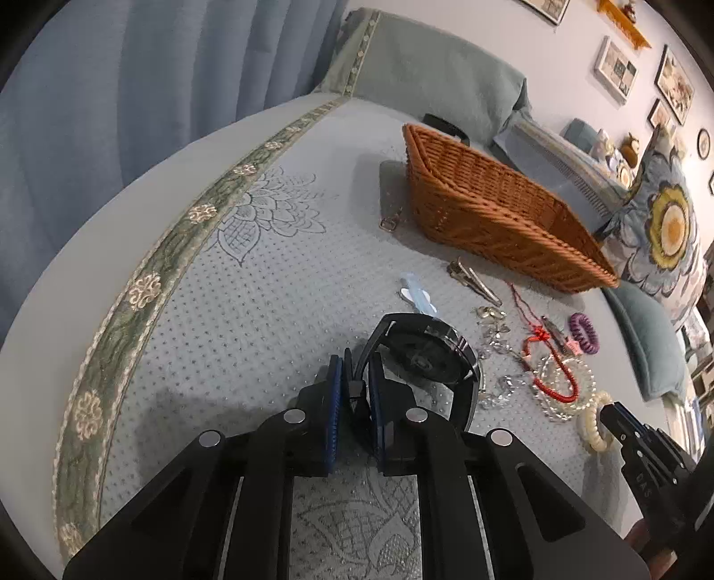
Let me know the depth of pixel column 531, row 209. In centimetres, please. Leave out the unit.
33.8

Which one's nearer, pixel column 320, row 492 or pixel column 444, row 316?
pixel column 320, row 492

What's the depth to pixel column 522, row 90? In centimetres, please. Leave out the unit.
80.1

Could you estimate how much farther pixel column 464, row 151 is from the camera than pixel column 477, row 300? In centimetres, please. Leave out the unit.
9.9

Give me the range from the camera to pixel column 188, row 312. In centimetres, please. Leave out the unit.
13.3

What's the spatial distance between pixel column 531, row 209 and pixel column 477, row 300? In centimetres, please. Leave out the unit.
25.1

